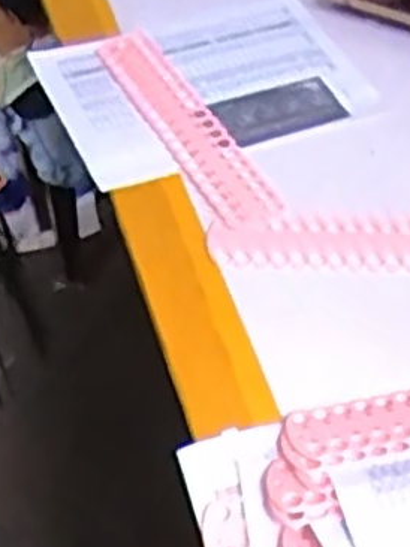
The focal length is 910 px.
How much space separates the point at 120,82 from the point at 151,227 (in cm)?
21.8

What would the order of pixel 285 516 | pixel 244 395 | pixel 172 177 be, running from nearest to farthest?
pixel 285 516, pixel 244 395, pixel 172 177

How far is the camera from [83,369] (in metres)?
1.650

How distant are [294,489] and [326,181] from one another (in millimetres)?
405

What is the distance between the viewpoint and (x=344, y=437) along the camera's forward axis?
2.058 ft

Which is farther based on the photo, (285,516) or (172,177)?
(172,177)

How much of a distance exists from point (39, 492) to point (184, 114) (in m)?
0.758

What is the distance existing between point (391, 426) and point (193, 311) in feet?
0.604

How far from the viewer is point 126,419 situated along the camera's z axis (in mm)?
1478

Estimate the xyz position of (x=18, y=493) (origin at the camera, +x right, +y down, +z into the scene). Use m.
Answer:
(-0.297, 0.351, 1.421)

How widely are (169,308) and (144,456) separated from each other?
0.765m

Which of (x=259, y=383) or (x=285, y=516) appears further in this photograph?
(x=259, y=383)

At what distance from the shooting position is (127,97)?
0.928 meters

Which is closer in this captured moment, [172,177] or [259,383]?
[259,383]

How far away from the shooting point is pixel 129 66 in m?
0.966

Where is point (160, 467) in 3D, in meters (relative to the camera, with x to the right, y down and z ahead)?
(-0.071, 0.308, 1.421)

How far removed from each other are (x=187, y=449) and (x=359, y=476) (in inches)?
4.90

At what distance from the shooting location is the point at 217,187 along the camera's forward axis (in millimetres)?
838

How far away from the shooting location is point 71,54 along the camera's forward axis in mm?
970

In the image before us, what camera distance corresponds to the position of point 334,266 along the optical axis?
0.756 m

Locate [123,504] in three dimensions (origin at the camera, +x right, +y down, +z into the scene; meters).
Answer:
(-0.129, 0.363, 1.397)

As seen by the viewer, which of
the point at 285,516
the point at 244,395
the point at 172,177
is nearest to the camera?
the point at 285,516

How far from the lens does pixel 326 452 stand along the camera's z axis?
617mm
